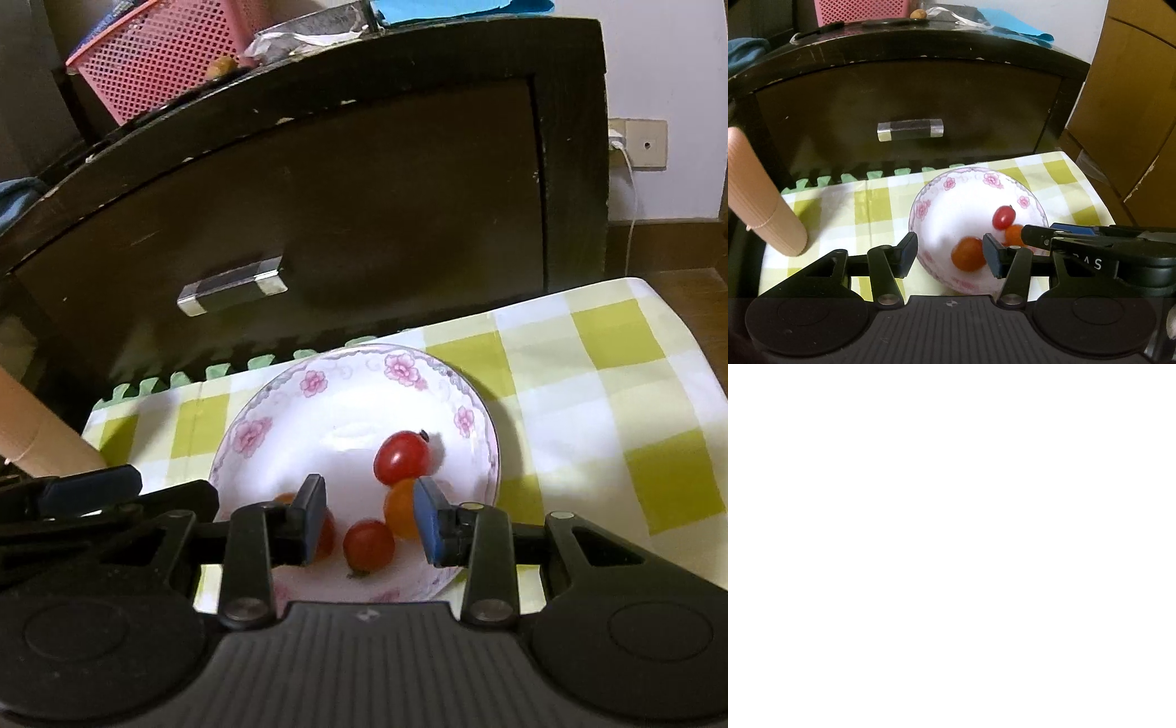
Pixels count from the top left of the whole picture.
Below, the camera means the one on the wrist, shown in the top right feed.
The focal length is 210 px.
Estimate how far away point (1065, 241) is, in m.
0.125
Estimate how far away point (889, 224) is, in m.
0.283
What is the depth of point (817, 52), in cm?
16.7
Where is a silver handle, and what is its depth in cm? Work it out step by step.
Location: (910, 129)
Edge pixels: (876, 132), (943, 126)
Apparent span = √((943 - 876)² + (132 - 126)²) = 67 px
True span ≈ 9.2 cm
Distance = focal length · true span / apparent span = 210 · 9.2 / 67 = 28.8 cm
